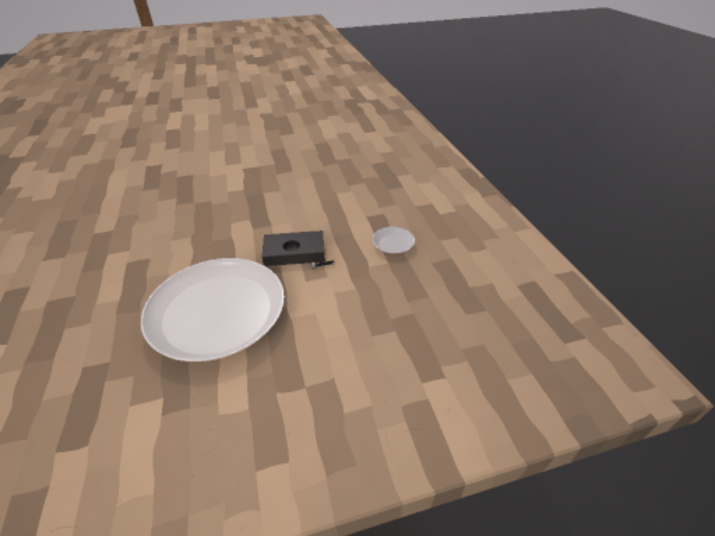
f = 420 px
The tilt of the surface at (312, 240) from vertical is 90 degrees.
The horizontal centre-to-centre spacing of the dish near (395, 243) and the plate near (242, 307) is 21.5cm.
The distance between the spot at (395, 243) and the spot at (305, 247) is 11.0cm.
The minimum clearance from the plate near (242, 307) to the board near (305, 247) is 1.2cm.
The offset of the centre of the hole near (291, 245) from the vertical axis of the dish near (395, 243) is 12.1cm.
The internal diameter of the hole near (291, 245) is 2.1cm.
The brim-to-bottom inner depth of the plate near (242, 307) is 1.2cm.
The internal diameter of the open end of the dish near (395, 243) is 4.8cm.
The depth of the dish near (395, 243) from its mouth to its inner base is 0.7cm.
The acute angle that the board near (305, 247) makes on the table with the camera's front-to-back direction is 84 degrees.
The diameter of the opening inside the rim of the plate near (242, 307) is 13.4cm.
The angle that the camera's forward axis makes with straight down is 48 degrees.
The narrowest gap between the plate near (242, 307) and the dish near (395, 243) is 12.2cm.
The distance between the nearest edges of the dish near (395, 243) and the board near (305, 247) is 5.8cm.
